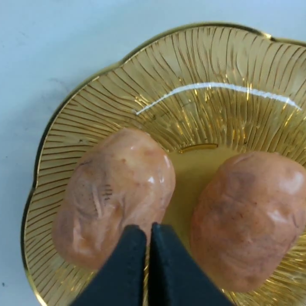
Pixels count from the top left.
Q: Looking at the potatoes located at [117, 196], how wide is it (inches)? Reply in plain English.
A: roughly 2.2 in
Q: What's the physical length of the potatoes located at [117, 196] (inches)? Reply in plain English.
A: Around 3.3 in, longest side.
